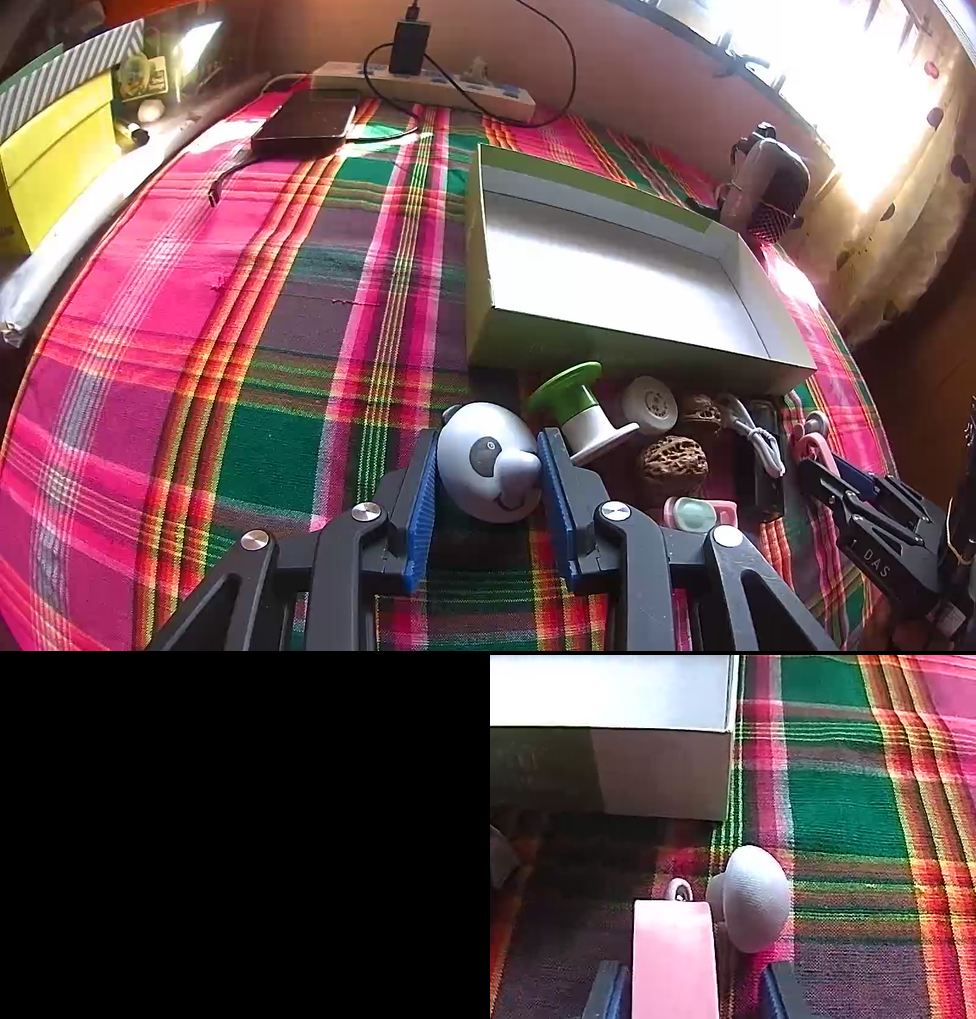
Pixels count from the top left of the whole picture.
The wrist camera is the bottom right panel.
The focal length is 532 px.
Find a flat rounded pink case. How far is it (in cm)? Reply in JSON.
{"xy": [673, 998], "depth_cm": 10.7}
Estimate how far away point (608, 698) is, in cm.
20.1
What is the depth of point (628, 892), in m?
0.146
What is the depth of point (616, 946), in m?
0.136
